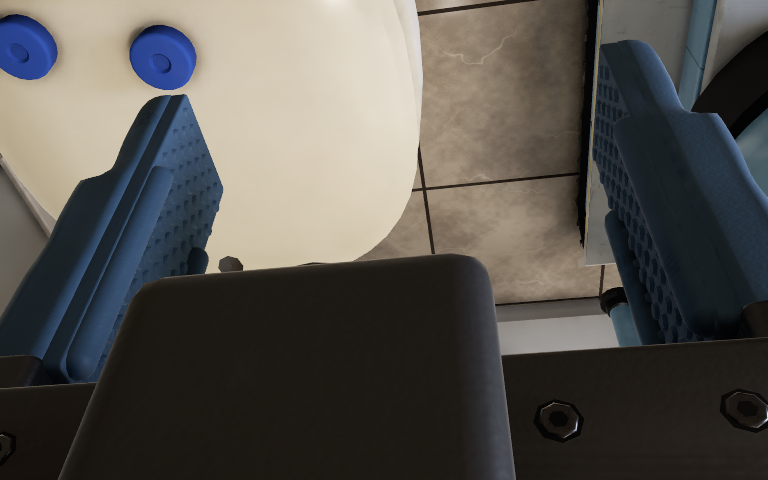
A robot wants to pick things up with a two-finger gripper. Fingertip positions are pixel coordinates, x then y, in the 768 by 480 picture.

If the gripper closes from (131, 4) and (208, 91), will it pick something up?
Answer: Yes

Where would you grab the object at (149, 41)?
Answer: [[121, 28], [207, 77]]

